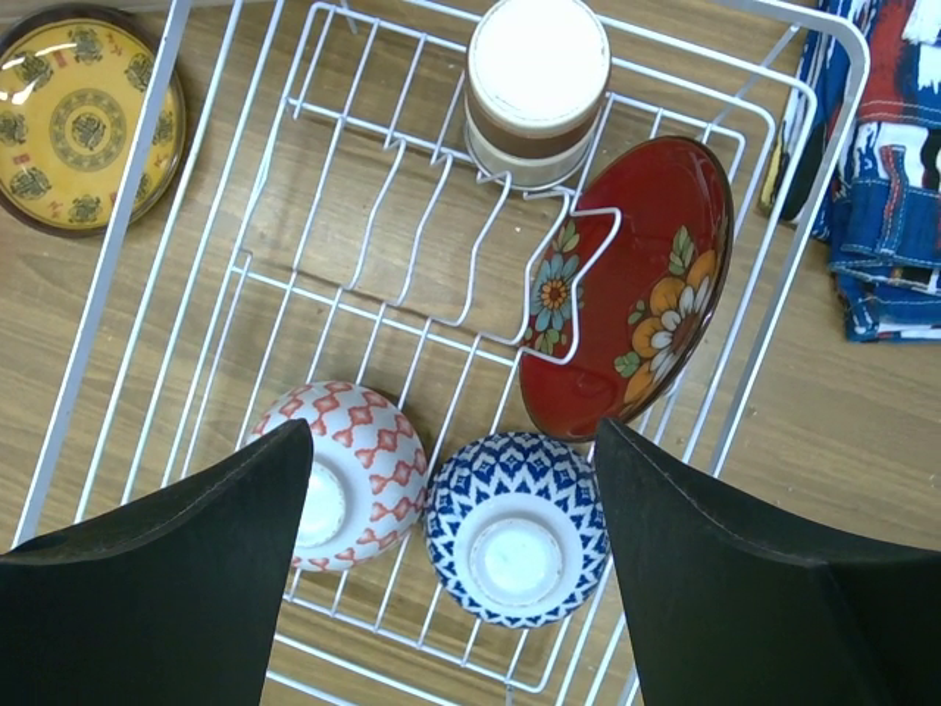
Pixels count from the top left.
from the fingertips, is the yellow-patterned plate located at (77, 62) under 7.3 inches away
no
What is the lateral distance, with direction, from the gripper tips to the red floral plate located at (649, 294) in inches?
3 inches to the right
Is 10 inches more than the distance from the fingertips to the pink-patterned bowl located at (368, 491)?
yes
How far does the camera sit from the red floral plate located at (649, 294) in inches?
11 inches
